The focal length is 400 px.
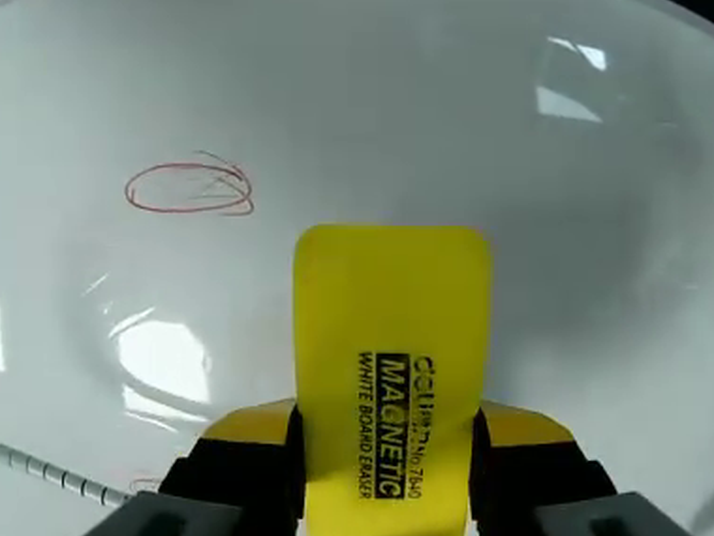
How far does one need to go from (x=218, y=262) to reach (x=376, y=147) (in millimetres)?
84

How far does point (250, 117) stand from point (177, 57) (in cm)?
5.7

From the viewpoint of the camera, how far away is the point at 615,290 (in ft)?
0.536

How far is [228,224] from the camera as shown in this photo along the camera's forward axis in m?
0.164

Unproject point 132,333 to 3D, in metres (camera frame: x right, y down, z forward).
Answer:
(-0.106, 0.033, 0.164)

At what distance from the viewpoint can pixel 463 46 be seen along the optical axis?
0.530ft

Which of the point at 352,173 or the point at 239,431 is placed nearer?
the point at 239,431

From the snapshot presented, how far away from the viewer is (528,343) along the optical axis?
0.164 metres

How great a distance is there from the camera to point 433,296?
8.8 cm

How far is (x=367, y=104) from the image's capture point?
16.3cm

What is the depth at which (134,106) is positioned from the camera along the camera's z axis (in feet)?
0.535

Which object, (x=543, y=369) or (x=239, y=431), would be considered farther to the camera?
(x=543, y=369)

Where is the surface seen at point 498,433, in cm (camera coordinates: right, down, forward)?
(3.1, 3.8, 8.0)

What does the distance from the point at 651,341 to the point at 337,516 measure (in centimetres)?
17.6

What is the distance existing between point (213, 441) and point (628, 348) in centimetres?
18.8

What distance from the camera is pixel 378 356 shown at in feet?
0.292

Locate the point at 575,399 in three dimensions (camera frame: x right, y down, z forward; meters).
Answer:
(0.104, 0.066, 0.164)

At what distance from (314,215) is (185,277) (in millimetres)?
64

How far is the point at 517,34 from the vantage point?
0.529ft

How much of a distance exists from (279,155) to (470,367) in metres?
0.120

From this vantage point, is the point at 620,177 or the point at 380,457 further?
the point at 620,177
